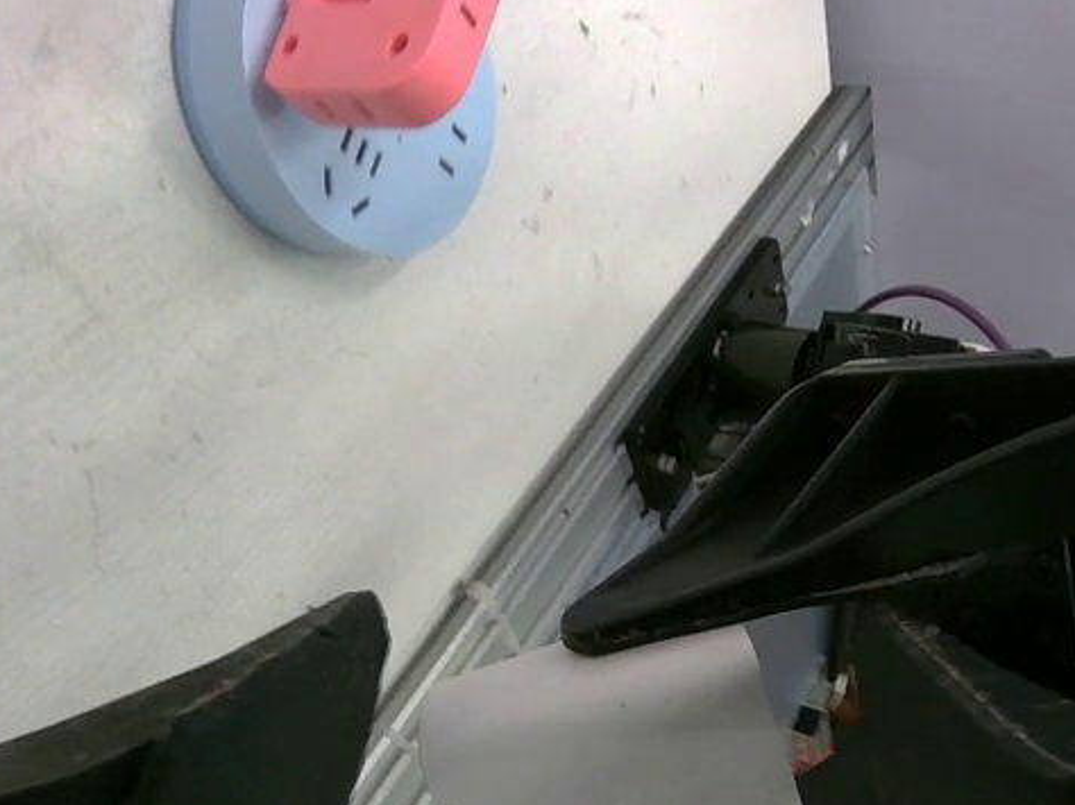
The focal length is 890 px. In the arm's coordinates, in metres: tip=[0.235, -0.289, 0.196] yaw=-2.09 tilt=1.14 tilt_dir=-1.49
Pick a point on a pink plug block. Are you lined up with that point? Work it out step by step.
Pink plug block: at (379, 44)
Spot straight below the gripper: (615, 616)
Error right in the picture ≈ 0.060 m (as if seen from straight overhead; perspective puts the point's pixel left of the landing spot)
Error up in the picture ≈ 0.101 m
Picture right, in the arm's axes = (cos(yaw), sin(yaw)) = (cos(-2.09), sin(-2.09)) = (-0.496, -0.868)
Picture up, in the arm's axes = (-sin(yaw), cos(yaw)) = (0.868, -0.496)
Move = error right × picture right + error up × picture up = 0.060 × (-0.496, -0.868) + 0.101 × (0.868, -0.496) = (0.058, -0.102) m
New position = tip + move = (0.235, -0.289) + (0.058, -0.102) = (0.293, -0.391) m
Distance to move = √(0.058² + (-0.102)²) = 0.117 m
Lined up (within 0.02 m)? 0.117 ≥ 0.02, so no
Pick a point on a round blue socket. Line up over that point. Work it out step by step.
Round blue socket: at (364, 189)
Spot straight below the gripper: (615, 616)
Error right in the picture ≈ 0.092 m (as if seen from straight overhead; perspective puts the point's pixel left of the landing spot)
Error up in the picture ≈ 0.069 m
Picture right, in the arm's axes = (cos(yaw), sin(yaw)) = (cos(-2.09), sin(-2.09)) = (-0.496, -0.868)
Picture up, in the arm's axes = (-sin(yaw), cos(yaw)) = (0.868, -0.496)
Move = error right × picture right + error up × picture up = 0.092 × (-0.496, -0.868) + 0.069 × (0.868, -0.496) = (0.014, -0.114) m
New position = tip + move = (0.235, -0.289) + (0.014, -0.114) = (0.249, -0.403) m
Distance to move = √(0.014² + (-0.114)²) = 0.115 m
Lined up before the move (within 0.02 m)? 0.115 ≥ 0.02, so no
